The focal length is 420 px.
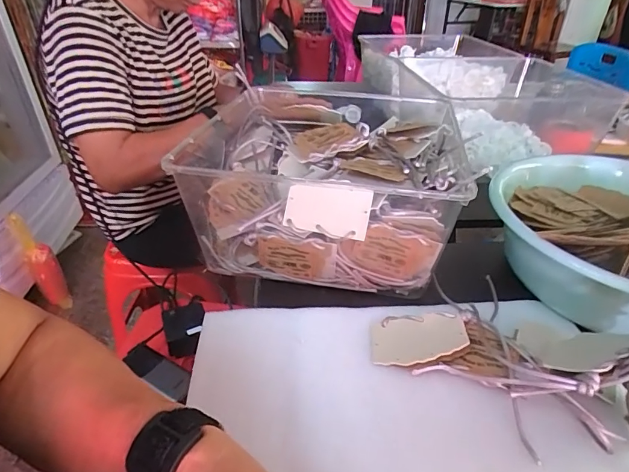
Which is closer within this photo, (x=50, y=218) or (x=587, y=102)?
(x=587, y=102)

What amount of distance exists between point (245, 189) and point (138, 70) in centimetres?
47.7

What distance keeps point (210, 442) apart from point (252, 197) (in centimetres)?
30.4

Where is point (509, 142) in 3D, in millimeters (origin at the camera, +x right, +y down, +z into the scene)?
(371, -177, 791)

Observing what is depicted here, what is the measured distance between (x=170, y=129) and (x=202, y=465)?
0.736m

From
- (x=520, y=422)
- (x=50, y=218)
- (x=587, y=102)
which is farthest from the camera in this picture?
(x=50, y=218)

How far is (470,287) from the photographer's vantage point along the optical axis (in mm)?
544

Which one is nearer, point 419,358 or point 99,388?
point 99,388

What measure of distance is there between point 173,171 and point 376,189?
0.201 metres

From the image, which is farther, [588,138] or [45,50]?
[588,138]

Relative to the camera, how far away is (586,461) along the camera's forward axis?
304mm

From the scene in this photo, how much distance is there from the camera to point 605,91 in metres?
1.015

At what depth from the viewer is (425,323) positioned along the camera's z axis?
39.9 centimetres

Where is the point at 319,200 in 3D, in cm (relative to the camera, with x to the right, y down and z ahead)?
(0.5, -3.5, 41.3)

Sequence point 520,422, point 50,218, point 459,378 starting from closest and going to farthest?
point 520,422
point 459,378
point 50,218

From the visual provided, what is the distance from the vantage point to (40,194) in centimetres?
181.9

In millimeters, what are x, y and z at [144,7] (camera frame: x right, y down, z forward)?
(-345, -466, 846)

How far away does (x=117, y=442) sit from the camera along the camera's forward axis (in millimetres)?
235

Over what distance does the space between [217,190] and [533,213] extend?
0.372 m

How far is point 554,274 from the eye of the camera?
1.303 feet

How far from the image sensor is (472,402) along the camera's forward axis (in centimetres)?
34.2

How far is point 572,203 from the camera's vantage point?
50.7cm

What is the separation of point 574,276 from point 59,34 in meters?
0.880
